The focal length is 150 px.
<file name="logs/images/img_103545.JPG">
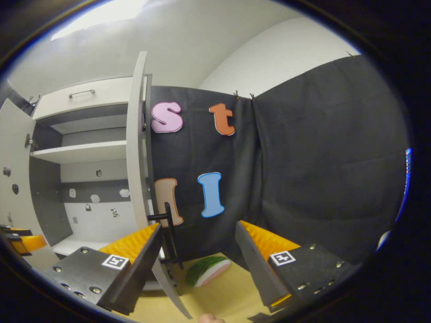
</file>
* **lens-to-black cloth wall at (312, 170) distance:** 72.6 cm
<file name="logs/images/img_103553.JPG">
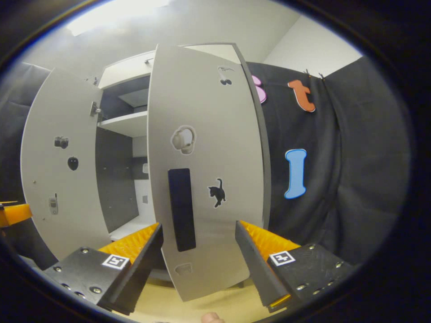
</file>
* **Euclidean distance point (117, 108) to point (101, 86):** 14.0 cm
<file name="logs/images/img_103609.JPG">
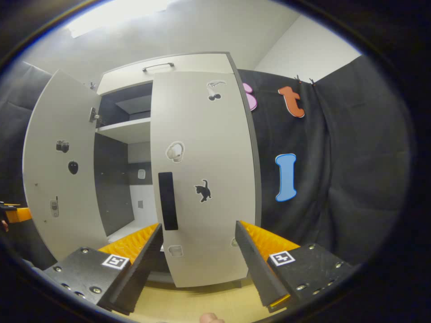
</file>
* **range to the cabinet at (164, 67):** 39.3 cm
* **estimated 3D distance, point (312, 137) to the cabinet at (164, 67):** 98.3 cm
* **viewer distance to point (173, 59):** 40.3 cm
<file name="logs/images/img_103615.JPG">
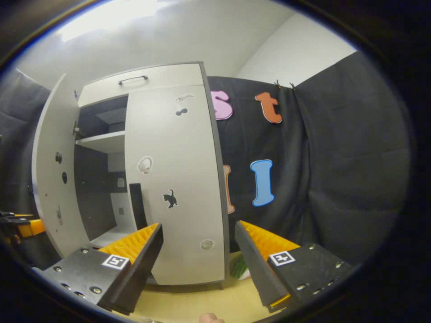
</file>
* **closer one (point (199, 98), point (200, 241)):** point (200, 241)
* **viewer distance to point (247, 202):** 84.6 cm
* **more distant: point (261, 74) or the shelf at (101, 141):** point (261, 74)
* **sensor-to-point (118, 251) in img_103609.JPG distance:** 6.8 cm
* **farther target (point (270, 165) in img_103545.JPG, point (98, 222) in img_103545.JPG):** point (270, 165) in img_103545.JPG
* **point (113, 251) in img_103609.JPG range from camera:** 6.7 cm
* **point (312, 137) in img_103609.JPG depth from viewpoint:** 83.3 cm
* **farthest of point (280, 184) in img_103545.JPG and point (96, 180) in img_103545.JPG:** point (280, 184) in img_103545.JPG
